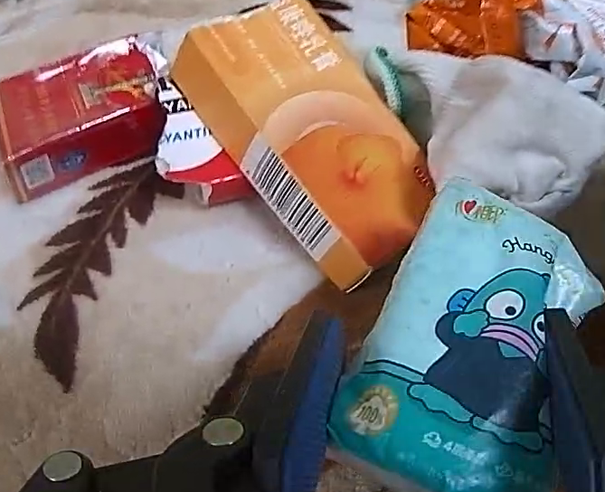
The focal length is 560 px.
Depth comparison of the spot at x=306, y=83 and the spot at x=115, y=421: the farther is the spot at x=306, y=83.
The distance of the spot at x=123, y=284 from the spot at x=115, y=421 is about 0.048 m.
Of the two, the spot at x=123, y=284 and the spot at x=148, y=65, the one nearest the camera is the spot at x=123, y=284.
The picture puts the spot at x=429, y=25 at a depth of 0.188 m.
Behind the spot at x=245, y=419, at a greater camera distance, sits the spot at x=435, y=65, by 0.084 m.
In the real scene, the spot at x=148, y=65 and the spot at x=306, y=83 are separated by 0.077 m, point to point.
